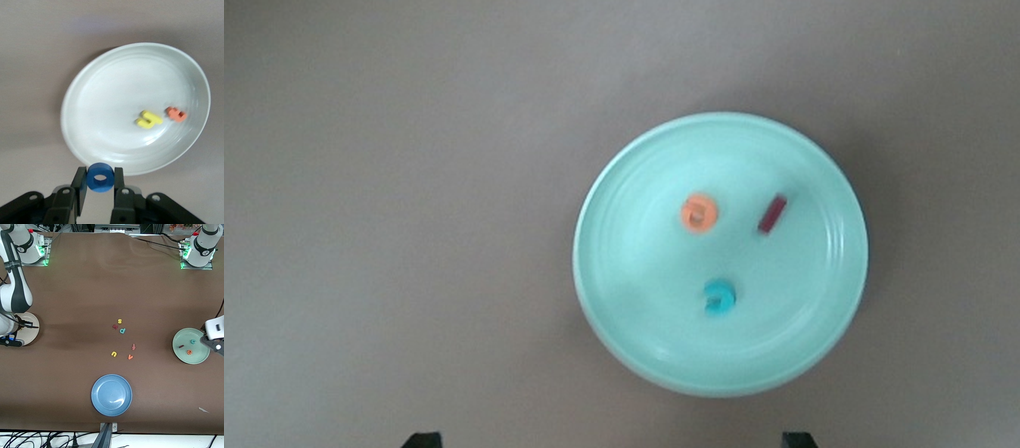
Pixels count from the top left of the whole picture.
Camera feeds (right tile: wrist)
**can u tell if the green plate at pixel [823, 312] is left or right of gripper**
right

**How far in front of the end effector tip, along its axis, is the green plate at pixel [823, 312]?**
23.4 cm

